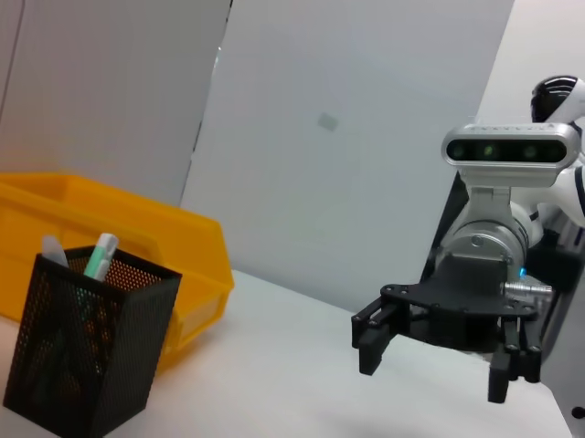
How far from the camera would you say the pen holder near (83, 350) is? (Unit: cm) Return JSON.
Answer: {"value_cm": 36}
Assess if pixel (431, 19) is at a larger distance from the camera than pixel (180, 328). Return JSON.
Answer: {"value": true}
Compare pixel (437, 117) with pixel (209, 347): which one is closer to the camera? Return JSON.
Answer: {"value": "pixel (209, 347)"}
Which is further off, pixel (59, 233) or pixel (262, 357)? Return JSON.
Answer: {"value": "pixel (262, 357)"}
how far away is pixel (122, 96) from the camera in this shot
(Unit: cm) Return JSON.
Answer: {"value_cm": 67}
